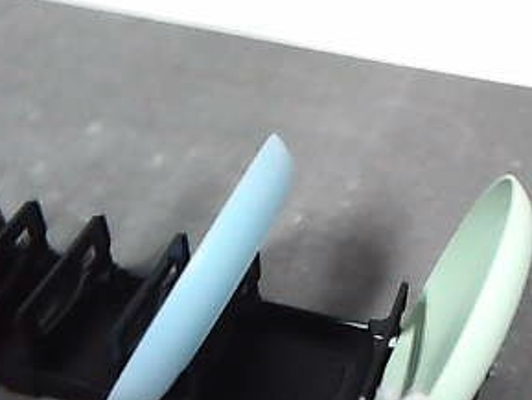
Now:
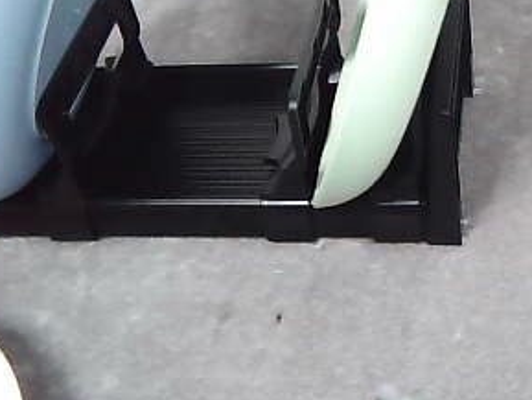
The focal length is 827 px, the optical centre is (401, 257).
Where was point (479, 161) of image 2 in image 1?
out of view
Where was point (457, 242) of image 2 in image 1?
out of view
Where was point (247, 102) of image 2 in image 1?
[323, 343]
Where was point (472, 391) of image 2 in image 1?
out of view
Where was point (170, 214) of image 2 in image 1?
out of view
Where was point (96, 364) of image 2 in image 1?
out of view
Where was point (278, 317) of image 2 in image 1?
out of view
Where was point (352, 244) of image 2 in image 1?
out of view
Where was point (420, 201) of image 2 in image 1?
out of view
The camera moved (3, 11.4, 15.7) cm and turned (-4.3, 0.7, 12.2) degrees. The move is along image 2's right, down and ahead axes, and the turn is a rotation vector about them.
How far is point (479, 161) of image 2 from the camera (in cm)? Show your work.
Same point in image 1: out of view, so can't triangulate
Depth by eye ≈ 41.3 cm
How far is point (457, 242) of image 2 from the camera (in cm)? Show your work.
Same point in image 1: out of view, so can't triangulate
Depth by eye ≈ 37.9 cm
